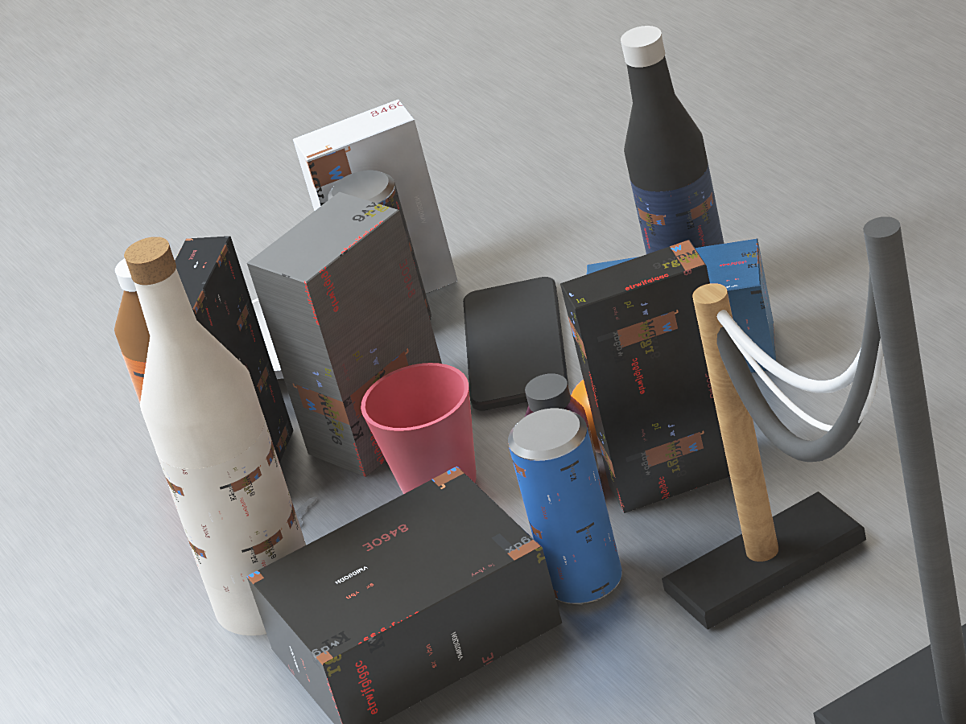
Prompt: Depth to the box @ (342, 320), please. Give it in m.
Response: ~1.94 m

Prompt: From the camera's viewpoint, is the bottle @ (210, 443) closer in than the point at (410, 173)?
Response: yes

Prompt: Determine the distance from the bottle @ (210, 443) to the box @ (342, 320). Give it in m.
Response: ~0.19 m

